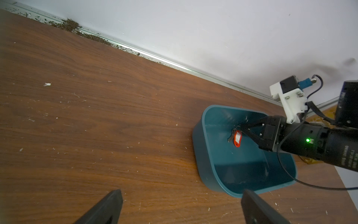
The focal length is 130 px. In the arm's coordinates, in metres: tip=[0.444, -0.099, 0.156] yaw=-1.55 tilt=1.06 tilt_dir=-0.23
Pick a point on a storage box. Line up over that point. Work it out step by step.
Storage box: at (205, 155)
Where the gripper would land: (143, 197)
Gap right in the picture ≈ 0.086 m
Gap up in the picture ≈ 0.058 m
Picture right, in the arm's axes = (cos(yaw), sin(yaw)) = (cos(-1.55), sin(-1.55)) = (0.021, -1.000)
Picture up, in the arm's axes = (-sin(yaw), cos(yaw)) = (1.000, 0.021)
Move = gap right × picture right + gap up × picture up = 0.086 × (0.021, -1.000) + 0.058 × (1.000, 0.021) = (0.060, -0.085) m
Goal = tip + move = (0.444, -0.099) + (0.060, -0.085) = (0.504, -0.184) m
Distance to move = √(0.060² + (-0.085)²) = 0.104 m
Lined up to begin with (within 0.02 m)? 0.104 ≥ 0.02, so no
